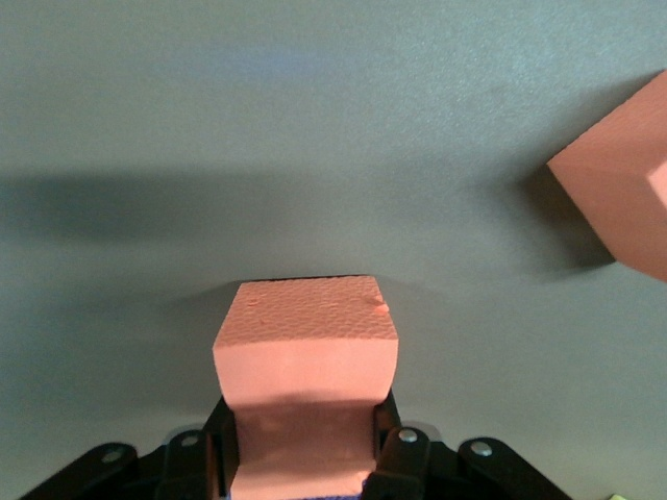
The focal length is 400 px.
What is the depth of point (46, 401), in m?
0.21
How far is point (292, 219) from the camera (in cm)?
18.0
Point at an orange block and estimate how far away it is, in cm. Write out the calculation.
Location: (306, 348)
Edge pixels: (223, 393), (391, 382)
Size in the image = √((391 − 223)² + (393 − 382)²) = 168 px
True size ≈ 5.4 cm
Depth = focal length × true size ÷ size in the image = 400 × 5.4 ÷ 168 = 12.9 cm
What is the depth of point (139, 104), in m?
0.17
